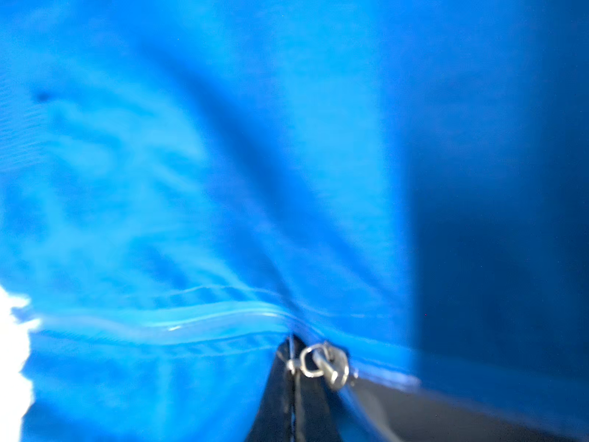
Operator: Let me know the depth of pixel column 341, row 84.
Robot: 7 cm
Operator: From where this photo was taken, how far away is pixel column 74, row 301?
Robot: 11 cm
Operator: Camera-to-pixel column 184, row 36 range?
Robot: 7 cm
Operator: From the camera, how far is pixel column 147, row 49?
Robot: 8 cm
